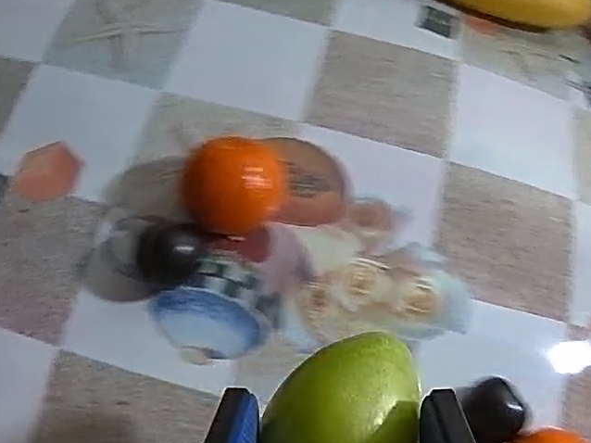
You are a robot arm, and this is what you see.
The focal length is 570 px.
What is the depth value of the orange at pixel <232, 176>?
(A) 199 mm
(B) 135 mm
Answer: (A)
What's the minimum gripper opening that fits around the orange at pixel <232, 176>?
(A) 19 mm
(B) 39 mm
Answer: (B)
